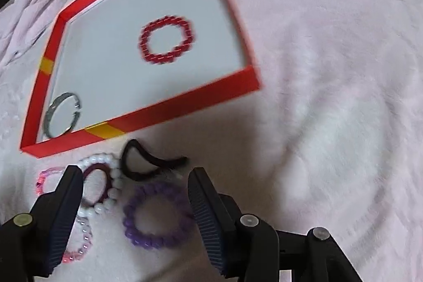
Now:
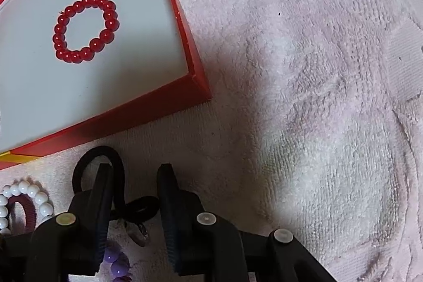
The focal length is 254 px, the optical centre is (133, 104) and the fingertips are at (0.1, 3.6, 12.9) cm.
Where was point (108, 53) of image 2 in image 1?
[187, 57]
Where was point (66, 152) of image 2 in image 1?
[148, 129]
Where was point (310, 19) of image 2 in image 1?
[327, 39]
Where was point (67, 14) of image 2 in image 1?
[150, 28]
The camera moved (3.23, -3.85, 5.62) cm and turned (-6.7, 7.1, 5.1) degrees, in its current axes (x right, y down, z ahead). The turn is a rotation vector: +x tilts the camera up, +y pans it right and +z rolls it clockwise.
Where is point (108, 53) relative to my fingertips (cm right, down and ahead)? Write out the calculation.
In image 1: (187, 57)
Lens distortion: small
Without the rotation = (187, 57) rotated by (6.7, -7.1, -5.1) degrees = (150, 23)
Parallax in x = 150 - 108 = 42 px
Pixels from centre = 150 - 133 = 17 px
Depth = (focal length * move right - pixels from centre * move ahead) / parallax = (254 * 3.23 - 17 * 5.62) / 42 = (820.42 - 95.54) / 42 = 724.88 / 42 = 17.3 cm
Right of the camera = (x - centre x) * depth / focal length = (108 - 133) * 17.3 / 254 = -1.7 cm
Down from the camera = (y - centre y) * depth / focal length = (53 - 104) * 17.3 / 254 = -3.5 cm
Offset = (right, down, depth) - fingertips = (-1.7, -3.5, 17.3) - (0.1, 3.6, 12.9) = (-1.8, -7.1, 4.4) cm
Between the fingers? no
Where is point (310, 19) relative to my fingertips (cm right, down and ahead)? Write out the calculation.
In image 1: (327, 39)
Lens distortion: too large to triangulate
Estimated depth: about 11.0 cm
Right of the camera: about 9.9 cm
Down from the camera: about -4.7 cm
Offset = (right, down, depth) - fingertips = (9.9, -4.7, 11.0) - (0.1, 3.6, 12.9) = (9.8, -8.3, -1.9) cm
Between the fingers? no
